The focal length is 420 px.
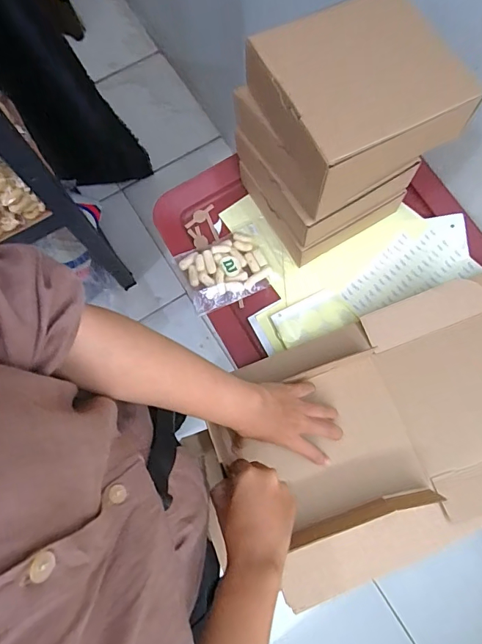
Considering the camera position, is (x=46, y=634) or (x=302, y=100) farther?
(x=302, y=100)

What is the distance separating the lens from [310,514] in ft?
1.566

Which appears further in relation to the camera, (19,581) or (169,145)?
(169,145)

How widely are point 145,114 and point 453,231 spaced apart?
4.455 feet

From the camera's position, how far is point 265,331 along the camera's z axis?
0.556 m

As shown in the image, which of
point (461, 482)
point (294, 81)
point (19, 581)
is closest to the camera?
point (19, 581)

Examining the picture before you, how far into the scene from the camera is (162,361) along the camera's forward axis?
318 millimetres

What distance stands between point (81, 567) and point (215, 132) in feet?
5.013

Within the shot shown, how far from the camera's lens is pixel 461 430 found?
1.565ft

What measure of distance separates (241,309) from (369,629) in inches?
42.57

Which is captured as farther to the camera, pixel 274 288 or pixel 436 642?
pixel 436 642

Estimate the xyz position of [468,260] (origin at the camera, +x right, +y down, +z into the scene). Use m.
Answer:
(0.304, -0.083, 0.547)

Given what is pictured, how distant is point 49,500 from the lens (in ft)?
0.618

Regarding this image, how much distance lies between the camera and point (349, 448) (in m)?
0.497

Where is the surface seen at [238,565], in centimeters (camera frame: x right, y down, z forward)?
(-0.1, 19.8, 34.6)

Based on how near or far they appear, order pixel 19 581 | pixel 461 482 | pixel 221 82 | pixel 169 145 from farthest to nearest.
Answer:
pixel 169 145 > pixel 221 82 > pixel 461 482 > pixel 19 581

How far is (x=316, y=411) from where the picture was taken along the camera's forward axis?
0.462 m

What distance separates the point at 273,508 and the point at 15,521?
0.821 feet

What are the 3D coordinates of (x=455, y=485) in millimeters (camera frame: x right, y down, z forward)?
(240, 183, 464)

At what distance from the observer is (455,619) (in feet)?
3.817

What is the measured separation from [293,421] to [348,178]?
25.9 centimetres

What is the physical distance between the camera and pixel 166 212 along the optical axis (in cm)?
60.1

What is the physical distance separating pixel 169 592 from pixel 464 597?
1.304 meters
